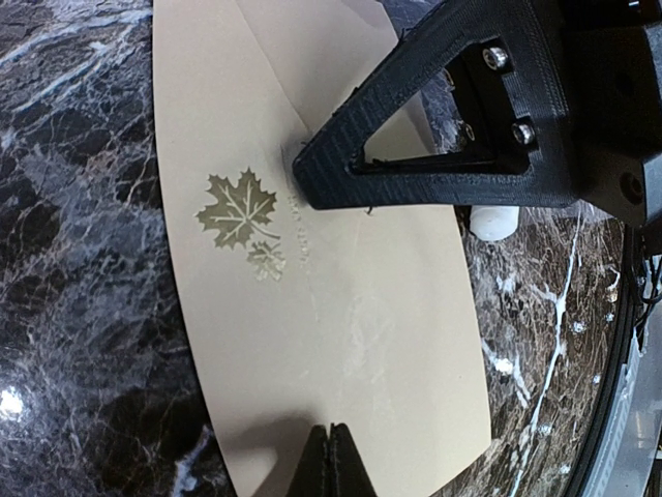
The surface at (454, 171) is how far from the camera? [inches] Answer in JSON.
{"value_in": 3.6}

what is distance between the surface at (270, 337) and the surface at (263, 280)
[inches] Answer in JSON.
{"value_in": 0.6}

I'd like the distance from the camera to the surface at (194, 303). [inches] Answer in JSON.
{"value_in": 3.4}

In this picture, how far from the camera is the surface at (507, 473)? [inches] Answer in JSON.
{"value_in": 5.5}

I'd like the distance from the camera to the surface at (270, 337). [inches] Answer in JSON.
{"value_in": 3.7}

